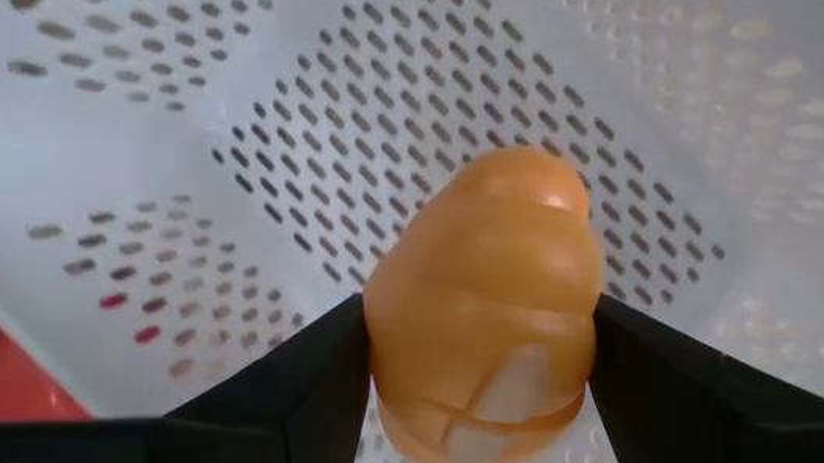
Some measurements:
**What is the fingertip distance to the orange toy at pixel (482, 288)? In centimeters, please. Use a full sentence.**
The Euclidean distance from the gripper fingertips to the orange toy at pixel (482, 288) is 2.8 cm.

